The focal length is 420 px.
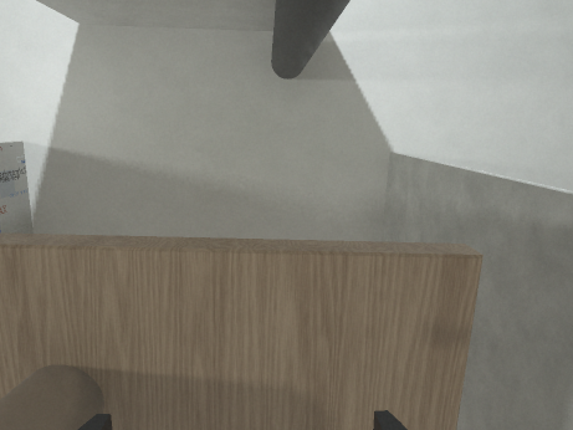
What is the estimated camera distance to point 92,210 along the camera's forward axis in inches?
46.61

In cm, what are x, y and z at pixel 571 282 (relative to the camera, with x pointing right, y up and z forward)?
(32.3, -7.7, 48.1)

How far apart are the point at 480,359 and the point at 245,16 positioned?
0.846 m

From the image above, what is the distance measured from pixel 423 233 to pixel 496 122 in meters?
0.489

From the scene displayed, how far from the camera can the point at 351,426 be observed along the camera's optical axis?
294 mm

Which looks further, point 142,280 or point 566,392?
point 566,392

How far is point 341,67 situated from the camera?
3.721 ft

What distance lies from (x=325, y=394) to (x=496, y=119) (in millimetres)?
1126

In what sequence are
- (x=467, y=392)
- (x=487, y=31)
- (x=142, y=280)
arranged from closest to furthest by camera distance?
1. (x=142, y=280)
2. (x=467, y=392)
3. (x=487, y=31)

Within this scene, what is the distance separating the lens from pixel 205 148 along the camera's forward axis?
116.2 cm

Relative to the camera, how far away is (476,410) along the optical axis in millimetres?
674

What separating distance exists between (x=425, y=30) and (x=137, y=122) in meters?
0.812

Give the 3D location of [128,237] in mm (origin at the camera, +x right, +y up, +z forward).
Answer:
(-107, -16, 280)

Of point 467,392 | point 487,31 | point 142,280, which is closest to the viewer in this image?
point 142,280

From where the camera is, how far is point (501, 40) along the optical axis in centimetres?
113.9

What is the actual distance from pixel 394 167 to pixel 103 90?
0.812m

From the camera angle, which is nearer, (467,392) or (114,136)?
(467,392)

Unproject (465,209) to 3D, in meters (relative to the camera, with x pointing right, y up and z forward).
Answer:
(0.311, 0.009, 0.735)

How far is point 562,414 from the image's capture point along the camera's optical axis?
486mm

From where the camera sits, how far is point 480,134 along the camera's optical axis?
1.191m

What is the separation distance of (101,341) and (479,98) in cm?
118.1

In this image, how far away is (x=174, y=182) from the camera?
1.178 m

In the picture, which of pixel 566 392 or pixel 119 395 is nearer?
pixel 119 395
